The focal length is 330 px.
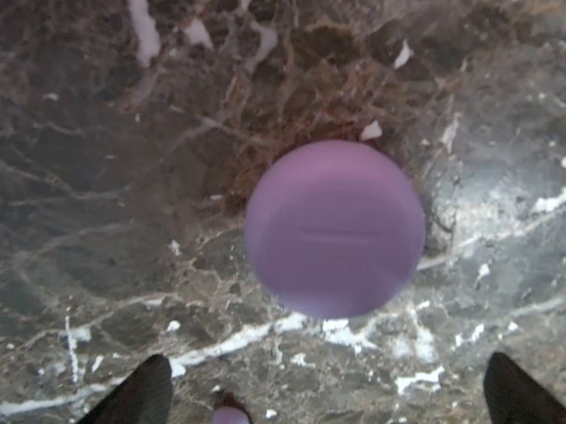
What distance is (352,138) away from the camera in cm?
9.4

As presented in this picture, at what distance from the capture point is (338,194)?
8.1 cm

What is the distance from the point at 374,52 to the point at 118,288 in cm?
10.9

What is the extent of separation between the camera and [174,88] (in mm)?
94

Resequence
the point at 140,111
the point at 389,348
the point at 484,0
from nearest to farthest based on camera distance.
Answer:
the point at 484,0, the point at 140,111, the point at 389,348

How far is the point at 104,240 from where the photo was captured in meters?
0.12

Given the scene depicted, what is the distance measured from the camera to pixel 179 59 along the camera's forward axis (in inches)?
3.55

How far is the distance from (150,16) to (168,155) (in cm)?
3.5

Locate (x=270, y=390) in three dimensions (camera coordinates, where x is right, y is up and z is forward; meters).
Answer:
(-0.004, -0.065, 0.140)

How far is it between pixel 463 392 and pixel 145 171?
0.458 feet

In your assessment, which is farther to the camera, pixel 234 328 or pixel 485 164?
pixel 234 328

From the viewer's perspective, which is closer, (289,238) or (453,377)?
(289,238)

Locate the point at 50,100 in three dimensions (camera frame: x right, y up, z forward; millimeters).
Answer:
(-63, 29, 99)

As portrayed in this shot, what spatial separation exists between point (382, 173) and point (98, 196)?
3.37 inches

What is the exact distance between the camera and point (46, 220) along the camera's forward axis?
11.6 centimetres

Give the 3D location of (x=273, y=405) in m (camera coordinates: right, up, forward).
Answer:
(-0.003, -0.072, 0.144)

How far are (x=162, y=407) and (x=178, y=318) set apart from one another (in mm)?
31

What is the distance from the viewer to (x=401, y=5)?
0.08 metres

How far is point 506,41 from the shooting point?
0.08 meters

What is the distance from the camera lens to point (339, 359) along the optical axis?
0.13 metres

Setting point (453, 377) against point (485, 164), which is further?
point (453, 377)

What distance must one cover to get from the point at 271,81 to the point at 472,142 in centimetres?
6.0

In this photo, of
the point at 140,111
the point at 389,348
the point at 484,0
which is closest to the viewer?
the point at 484,0
